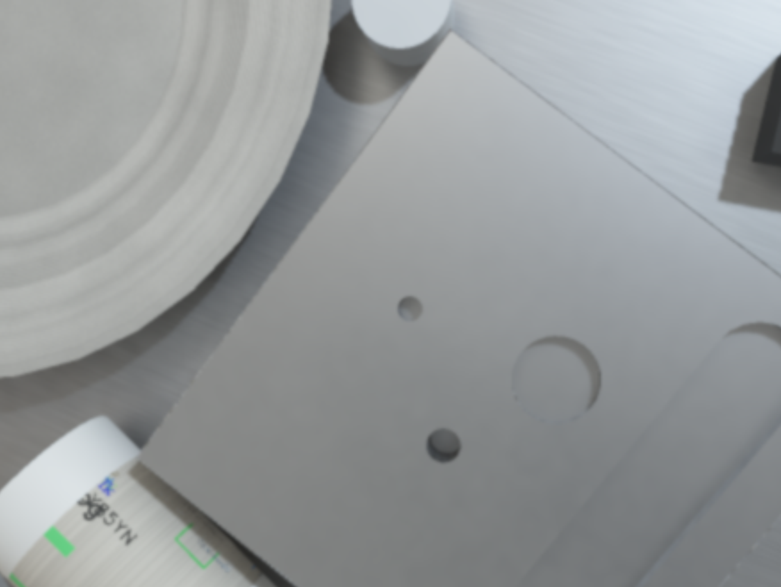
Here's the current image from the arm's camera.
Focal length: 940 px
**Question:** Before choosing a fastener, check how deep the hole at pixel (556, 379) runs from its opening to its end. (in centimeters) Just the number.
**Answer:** 0.4

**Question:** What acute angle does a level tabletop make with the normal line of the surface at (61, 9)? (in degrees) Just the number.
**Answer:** 90

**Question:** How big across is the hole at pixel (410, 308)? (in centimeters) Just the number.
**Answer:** 0.6

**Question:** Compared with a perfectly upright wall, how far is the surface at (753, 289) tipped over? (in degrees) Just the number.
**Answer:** 90

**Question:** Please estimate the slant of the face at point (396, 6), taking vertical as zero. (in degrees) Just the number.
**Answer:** 90

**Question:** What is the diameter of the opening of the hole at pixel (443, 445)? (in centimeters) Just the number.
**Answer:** 0.8

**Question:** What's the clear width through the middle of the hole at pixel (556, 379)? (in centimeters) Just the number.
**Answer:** 2.1

